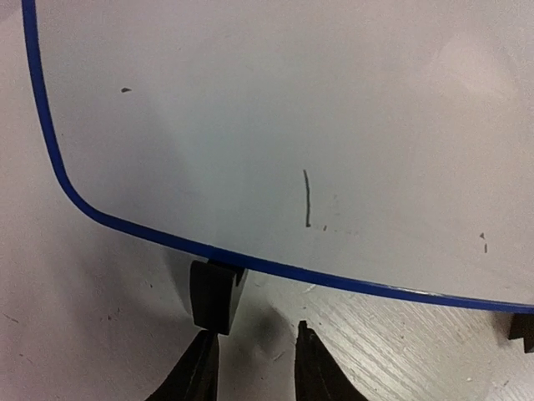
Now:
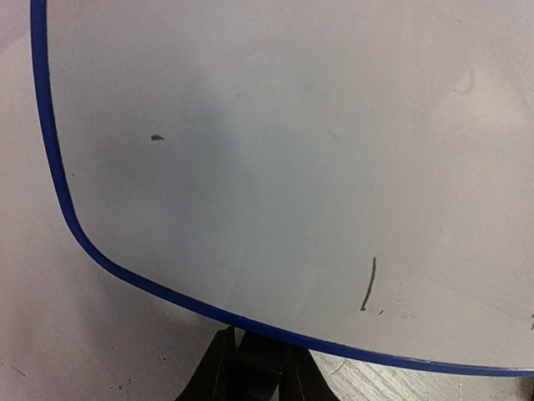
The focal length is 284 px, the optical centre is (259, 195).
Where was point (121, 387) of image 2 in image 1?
[110, 317]
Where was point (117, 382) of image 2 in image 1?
[108, 313]
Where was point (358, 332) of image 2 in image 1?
[312, 252]
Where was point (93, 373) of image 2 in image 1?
[87, 309]
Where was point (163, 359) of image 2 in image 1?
[148, 285]
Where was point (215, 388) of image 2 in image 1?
on the gripper
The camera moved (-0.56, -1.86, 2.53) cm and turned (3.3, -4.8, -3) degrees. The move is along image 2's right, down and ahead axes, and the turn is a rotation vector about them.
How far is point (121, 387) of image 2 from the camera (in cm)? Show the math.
Match in image 1: (110, 317)
Lens distortion: too large to triangulate
Estimated depth ≈ 8.8 cm
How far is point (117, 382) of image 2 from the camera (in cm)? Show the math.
Match in image 1: (108, 313)
Lens distortion: too large to triangulate
Estimated depth ≈ 8.9 cm
